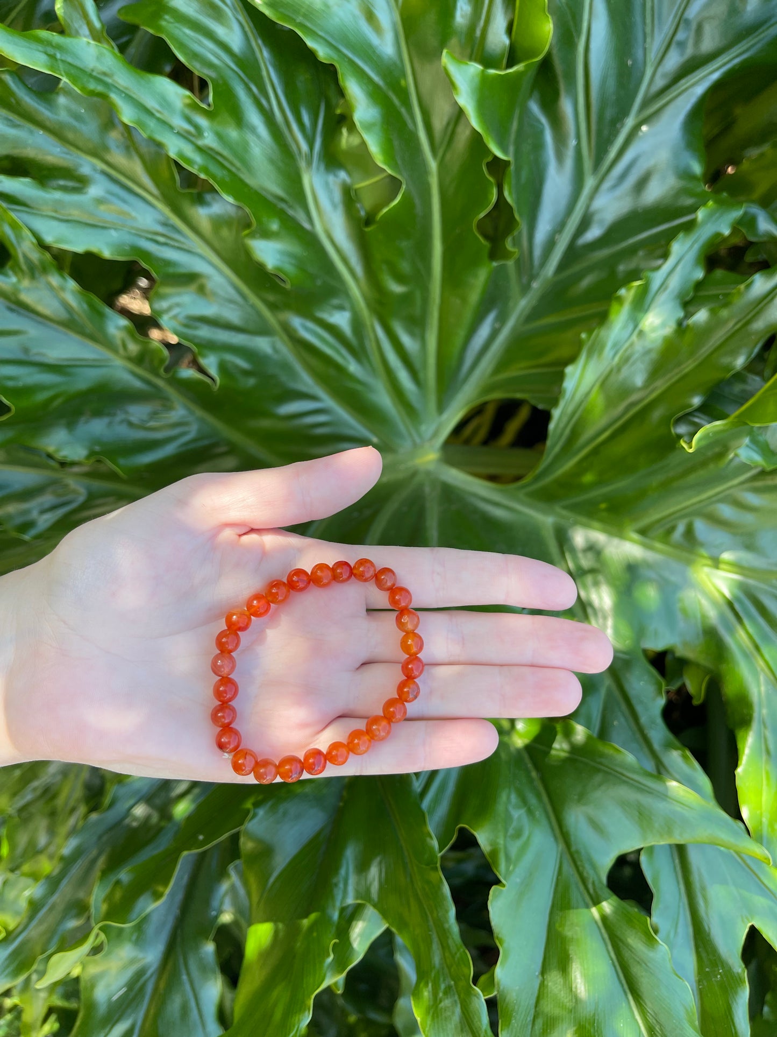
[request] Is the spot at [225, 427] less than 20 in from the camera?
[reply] Yes.
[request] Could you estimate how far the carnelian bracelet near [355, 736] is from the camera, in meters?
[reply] 0.294 m.
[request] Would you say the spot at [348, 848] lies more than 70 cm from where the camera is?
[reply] No.
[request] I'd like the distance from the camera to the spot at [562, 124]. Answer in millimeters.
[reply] 294 mm.
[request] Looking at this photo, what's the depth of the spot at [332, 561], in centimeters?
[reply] 31.3 cm.
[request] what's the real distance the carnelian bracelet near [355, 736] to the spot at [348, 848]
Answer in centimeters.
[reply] 3.0 cm.
